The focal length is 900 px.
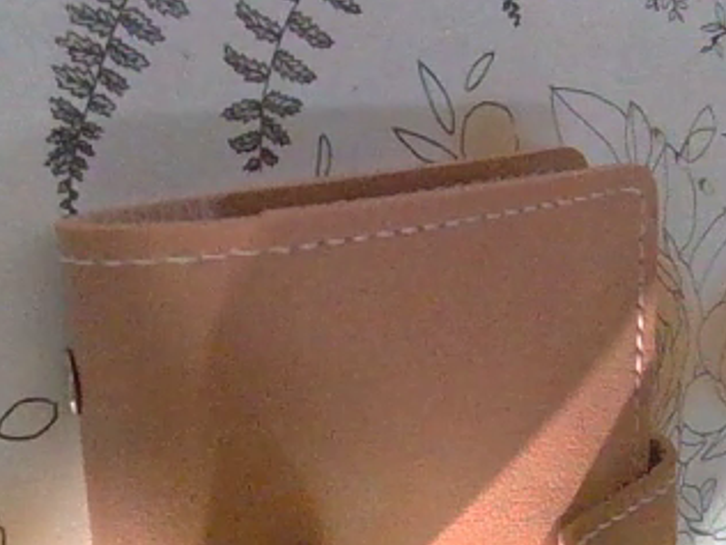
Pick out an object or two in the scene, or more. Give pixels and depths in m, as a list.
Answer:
- card holder (354, 389): 0.092 m

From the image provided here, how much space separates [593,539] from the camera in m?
0.115

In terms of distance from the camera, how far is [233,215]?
0.328 ft

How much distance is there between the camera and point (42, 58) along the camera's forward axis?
8.8cm

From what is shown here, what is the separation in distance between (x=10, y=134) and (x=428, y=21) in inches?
2.18

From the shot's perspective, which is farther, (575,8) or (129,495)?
(575,8)

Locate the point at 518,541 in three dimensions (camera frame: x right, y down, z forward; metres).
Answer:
(0.019, 0.033, 0.110)

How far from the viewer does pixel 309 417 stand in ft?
0.293

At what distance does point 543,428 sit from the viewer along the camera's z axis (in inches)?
4.33

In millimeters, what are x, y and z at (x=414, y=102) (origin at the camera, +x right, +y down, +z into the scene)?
(6, -22, 115)

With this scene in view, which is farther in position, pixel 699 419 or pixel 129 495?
pixel 699 419

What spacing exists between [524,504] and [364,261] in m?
0.041

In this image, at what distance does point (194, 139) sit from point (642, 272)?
2.35 inches

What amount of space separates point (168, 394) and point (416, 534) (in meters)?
0.035

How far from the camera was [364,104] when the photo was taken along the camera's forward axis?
0.111m

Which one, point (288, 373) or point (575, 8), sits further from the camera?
point (575, 8)

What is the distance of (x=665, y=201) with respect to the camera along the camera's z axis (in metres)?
0.147

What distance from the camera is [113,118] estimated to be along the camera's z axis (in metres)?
0.093
